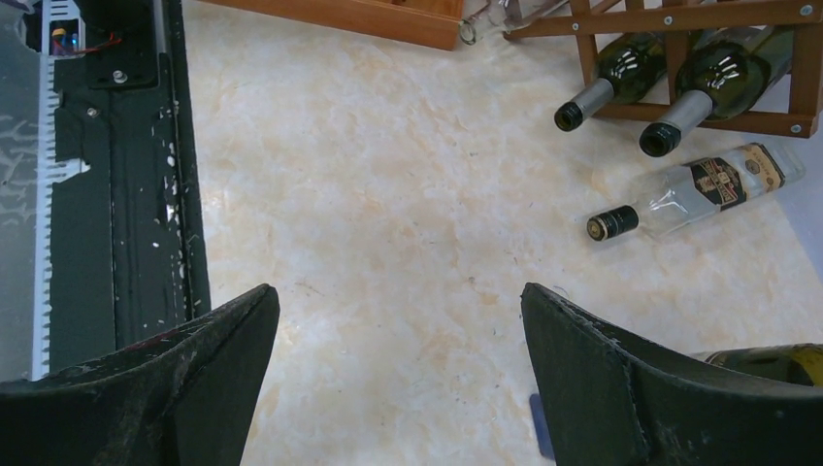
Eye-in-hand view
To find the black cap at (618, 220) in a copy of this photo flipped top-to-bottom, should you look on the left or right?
right
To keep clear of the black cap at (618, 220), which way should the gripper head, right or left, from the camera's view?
left
